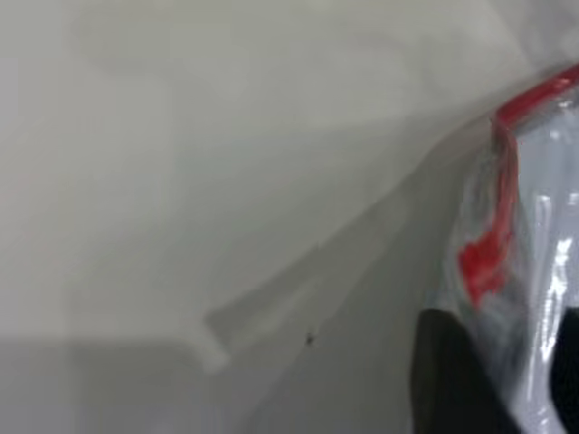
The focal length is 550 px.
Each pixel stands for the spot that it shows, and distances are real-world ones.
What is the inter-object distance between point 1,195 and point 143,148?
46 millimetres

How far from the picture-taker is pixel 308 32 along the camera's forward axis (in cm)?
23.1

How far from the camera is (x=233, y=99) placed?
0.210 meters

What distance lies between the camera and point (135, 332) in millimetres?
174

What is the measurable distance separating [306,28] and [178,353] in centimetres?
14.0

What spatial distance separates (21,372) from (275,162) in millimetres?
109

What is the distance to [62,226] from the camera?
0.174 m

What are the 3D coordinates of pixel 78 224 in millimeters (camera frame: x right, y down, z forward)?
(-68, 0, 176)

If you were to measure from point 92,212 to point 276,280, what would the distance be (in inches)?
2.57

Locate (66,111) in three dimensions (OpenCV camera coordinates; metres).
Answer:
(-0.076, -0.037, 0.185)

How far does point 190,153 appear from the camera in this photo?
0.197 meters

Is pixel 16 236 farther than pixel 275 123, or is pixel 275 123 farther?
pixel 275 123

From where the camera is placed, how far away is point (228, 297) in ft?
0.617

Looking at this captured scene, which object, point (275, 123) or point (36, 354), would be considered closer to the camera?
point (36, 354)

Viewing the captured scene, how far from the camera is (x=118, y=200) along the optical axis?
0.183 m

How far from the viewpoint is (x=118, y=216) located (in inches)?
7.14

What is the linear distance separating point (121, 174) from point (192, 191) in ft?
0.078

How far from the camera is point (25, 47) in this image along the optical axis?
185 millimetres

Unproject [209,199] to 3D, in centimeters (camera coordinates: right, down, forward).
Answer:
(-3.0, -0.9, 19.5)
